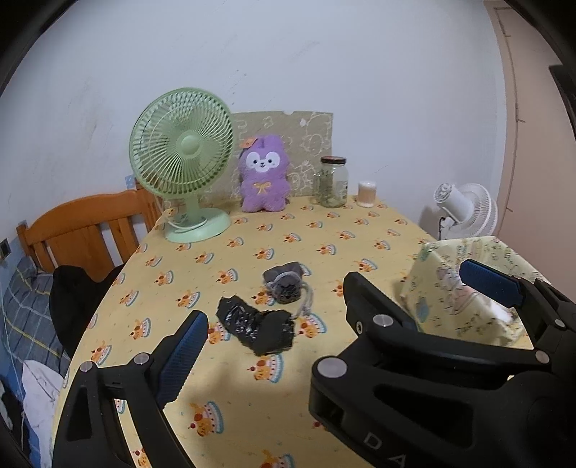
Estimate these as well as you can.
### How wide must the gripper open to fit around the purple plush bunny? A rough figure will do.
To fit around the purple plush bunny, the fingers should spread 12 centimetres.

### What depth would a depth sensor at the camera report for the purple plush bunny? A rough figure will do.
The camera is separated from the purple plush bunny by 56 centimetres.

